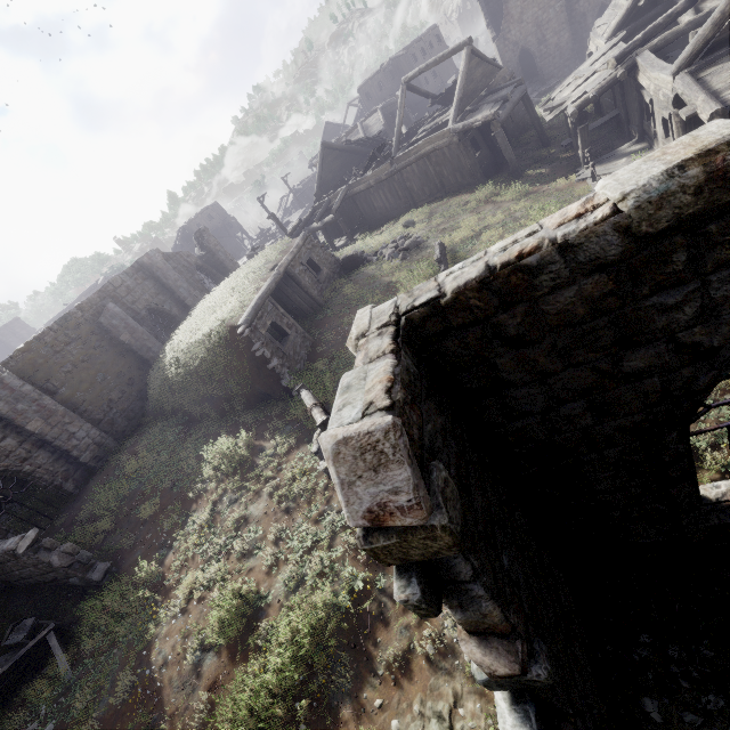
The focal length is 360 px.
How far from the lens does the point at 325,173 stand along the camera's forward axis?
3147 centimetres

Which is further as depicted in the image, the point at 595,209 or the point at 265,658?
the point at 265,658

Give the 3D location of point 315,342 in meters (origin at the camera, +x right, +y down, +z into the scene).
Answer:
(-2.01, -0.90, 14.78)

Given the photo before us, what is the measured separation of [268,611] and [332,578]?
145 centimetres

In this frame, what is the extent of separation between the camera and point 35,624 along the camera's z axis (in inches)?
361

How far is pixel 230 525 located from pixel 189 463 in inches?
137

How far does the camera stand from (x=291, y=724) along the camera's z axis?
5.82m

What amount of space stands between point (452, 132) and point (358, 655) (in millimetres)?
23109

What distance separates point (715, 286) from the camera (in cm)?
262

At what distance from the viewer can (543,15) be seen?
33500 millimetres

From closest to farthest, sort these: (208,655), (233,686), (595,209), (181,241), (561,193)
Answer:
1. (595,209)
2. (233,686)
3. (208,655)
4. (561,193)
5. (181,241)

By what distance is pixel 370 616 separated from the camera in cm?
654

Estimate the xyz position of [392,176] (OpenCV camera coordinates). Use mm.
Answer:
(1859, -12558, 24281)

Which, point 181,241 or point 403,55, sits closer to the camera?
point 403,55

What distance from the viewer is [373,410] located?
90.9 inches

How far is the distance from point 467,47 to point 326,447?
2676 cm

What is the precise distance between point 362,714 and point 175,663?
4.03 metres

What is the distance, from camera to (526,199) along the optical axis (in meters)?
17.6

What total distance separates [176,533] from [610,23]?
28863 mm

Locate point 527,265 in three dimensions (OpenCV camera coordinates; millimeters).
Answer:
(1181, -725, 2652)

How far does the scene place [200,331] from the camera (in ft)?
43.1

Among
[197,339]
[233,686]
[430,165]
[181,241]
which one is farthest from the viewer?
[181,241]

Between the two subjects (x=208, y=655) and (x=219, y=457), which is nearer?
(x=208, y=655)
